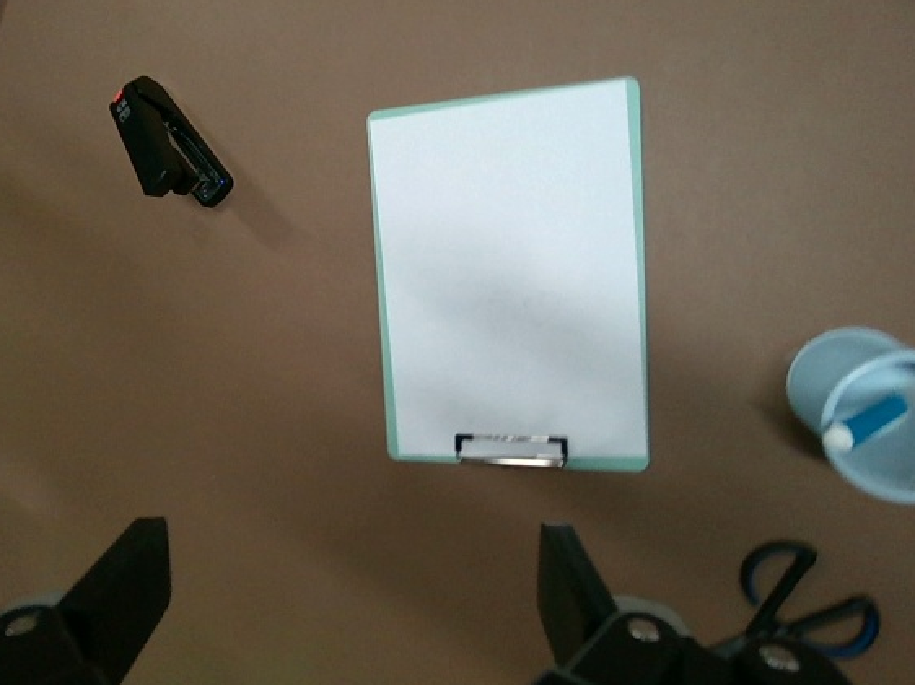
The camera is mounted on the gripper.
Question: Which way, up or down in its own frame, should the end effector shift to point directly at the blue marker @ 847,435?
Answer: Down

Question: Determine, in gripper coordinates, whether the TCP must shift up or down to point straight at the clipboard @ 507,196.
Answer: Up

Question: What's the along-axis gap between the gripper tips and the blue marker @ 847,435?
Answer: About 18.8 centimeters

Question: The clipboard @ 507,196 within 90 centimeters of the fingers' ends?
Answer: Yes

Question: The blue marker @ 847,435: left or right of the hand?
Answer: Right

